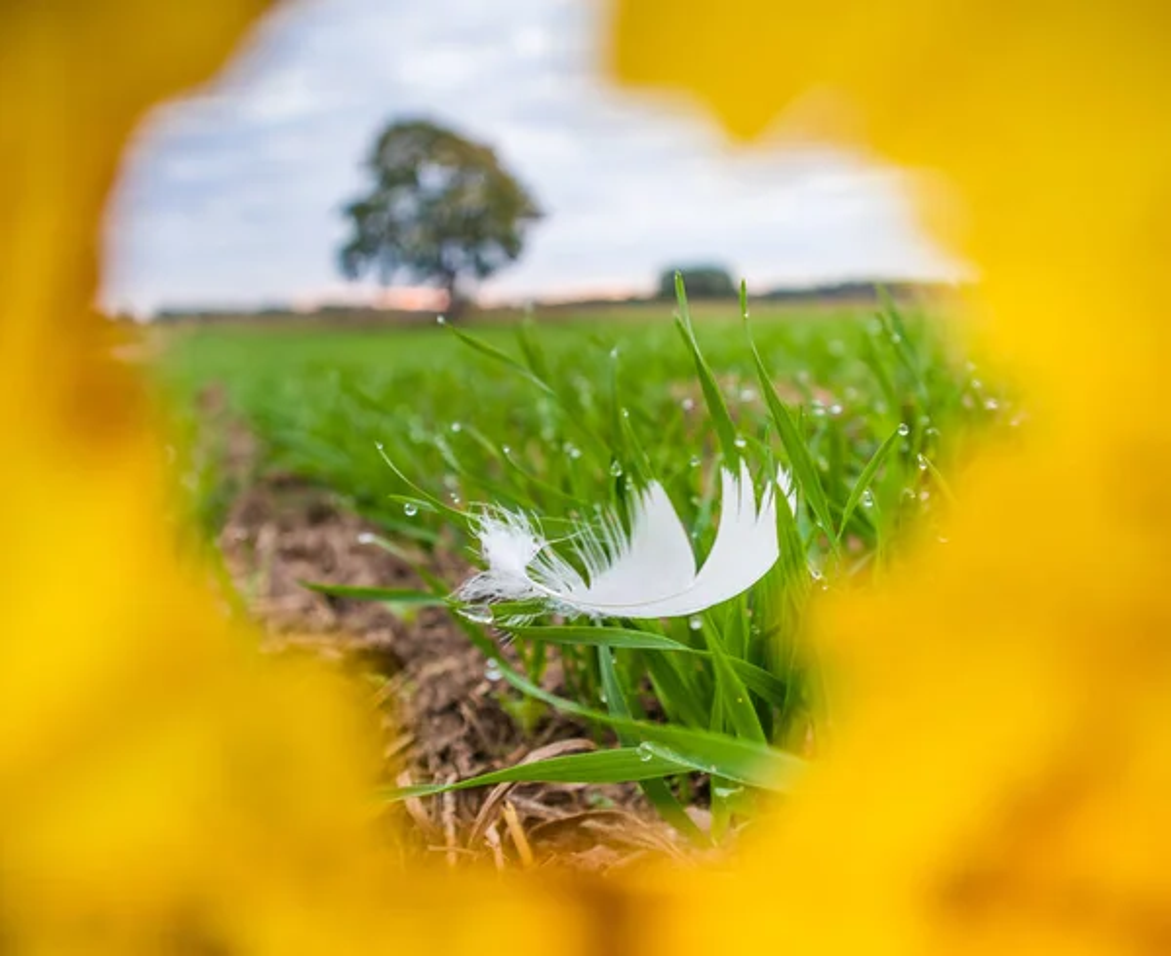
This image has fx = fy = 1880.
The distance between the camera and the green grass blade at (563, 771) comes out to 399 mm.
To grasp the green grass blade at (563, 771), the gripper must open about 6 mm.
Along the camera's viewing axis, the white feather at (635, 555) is 409 mm out.
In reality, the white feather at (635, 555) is 27 mm wide.
